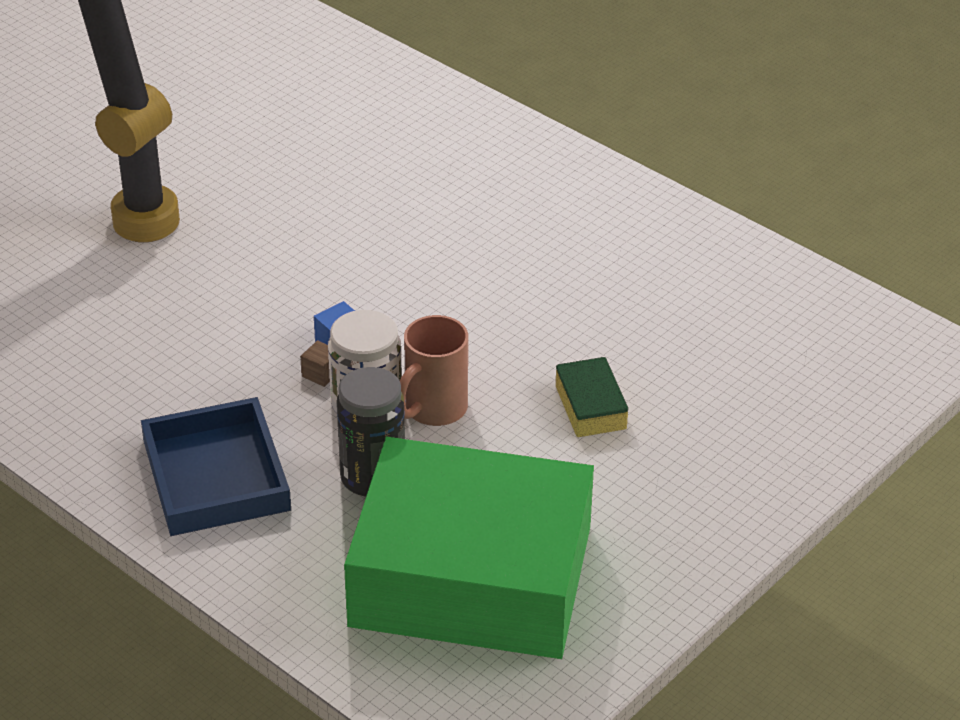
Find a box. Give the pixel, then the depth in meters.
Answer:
[470,547], 2.035 meters

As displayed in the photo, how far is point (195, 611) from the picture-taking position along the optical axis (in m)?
2.100

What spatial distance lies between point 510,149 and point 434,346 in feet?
1.490

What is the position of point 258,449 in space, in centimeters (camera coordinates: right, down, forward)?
(-23.4, 9.5, 226.0)

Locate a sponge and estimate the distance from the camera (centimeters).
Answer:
(591, 397), 228.1 centimeters

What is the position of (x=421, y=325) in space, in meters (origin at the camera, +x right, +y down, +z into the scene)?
(-0.062, -0.037, 2.279)

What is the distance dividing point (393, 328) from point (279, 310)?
0.757 ft

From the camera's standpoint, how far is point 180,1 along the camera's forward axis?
115.29 inches

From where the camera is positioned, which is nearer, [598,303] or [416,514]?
[416,514]

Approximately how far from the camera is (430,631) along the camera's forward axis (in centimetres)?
205.7

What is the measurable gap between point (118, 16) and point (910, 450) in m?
0.989

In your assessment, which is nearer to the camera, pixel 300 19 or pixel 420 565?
pixel 420 565

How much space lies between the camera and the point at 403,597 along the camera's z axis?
2033 mm

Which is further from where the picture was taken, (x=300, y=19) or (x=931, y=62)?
(x=931, y=62)

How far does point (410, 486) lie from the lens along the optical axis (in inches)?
82.55

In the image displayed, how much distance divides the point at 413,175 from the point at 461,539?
28.11 inches

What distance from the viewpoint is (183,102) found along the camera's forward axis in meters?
2.747

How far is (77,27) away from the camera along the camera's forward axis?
113.29 inches

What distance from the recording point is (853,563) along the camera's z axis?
2.996 metres
